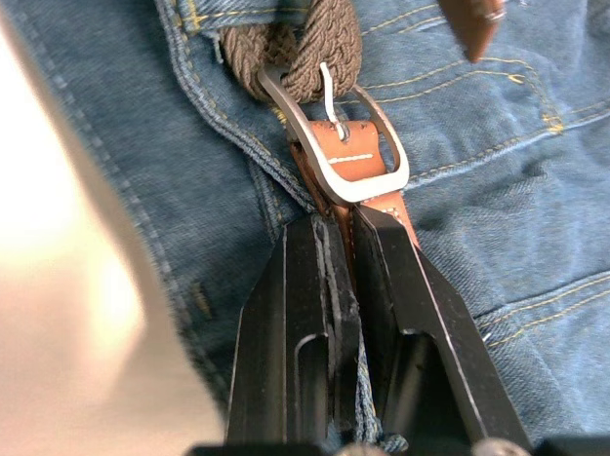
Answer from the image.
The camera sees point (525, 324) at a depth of 4.7 in.
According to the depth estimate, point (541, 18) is 8.2 in from the camera.
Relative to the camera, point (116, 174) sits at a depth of 3.6 in.
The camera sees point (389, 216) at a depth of 3.5 in.
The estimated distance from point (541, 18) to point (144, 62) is 8.6 in.
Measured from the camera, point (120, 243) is 3.5 in away.
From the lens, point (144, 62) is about 3.8 in away.
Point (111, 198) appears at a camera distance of 3.6 in.
